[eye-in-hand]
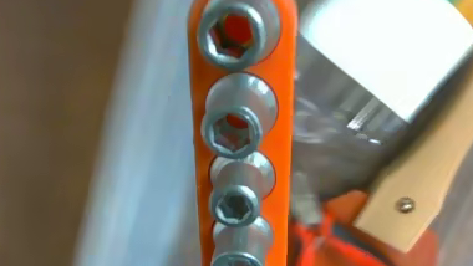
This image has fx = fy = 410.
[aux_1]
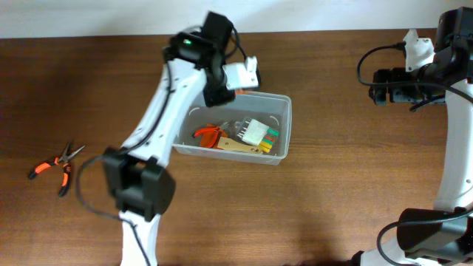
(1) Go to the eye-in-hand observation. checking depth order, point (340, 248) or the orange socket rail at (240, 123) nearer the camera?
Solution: orange socket rail at (240, 123)
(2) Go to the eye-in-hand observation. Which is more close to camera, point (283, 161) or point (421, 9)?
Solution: point (283, 161)
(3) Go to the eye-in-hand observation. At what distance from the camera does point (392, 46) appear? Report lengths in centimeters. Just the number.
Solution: 19.3
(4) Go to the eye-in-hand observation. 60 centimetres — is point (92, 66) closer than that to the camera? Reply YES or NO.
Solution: YES
